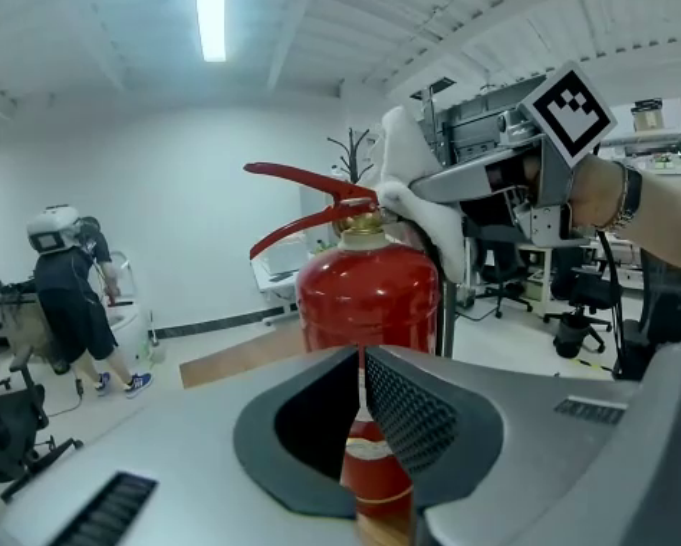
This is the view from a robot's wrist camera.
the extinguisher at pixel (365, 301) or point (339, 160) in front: The extinguisher at pixel (365, 301).
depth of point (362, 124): 2.3 meters.
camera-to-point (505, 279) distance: 1.8 meters.
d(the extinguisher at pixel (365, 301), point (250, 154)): 2.5 meters.
